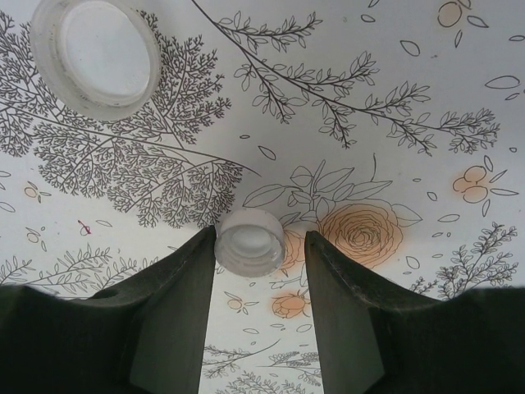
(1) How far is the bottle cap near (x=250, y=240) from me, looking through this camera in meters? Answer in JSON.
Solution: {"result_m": 0.15}
